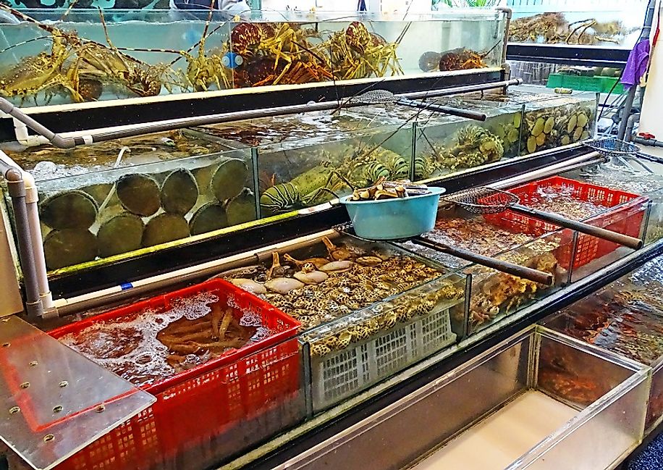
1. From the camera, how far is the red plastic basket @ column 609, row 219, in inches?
Approximately 111.4 in.
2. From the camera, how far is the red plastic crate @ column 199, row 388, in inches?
Approximately 75.0 in.
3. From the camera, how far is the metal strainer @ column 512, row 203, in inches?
Approximately 109.6 in.
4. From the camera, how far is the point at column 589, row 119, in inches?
Approximately 138.2 in.
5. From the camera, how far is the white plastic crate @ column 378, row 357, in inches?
Approximately 87.4 in.
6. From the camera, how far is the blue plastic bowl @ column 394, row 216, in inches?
Approximately 94.8 in.
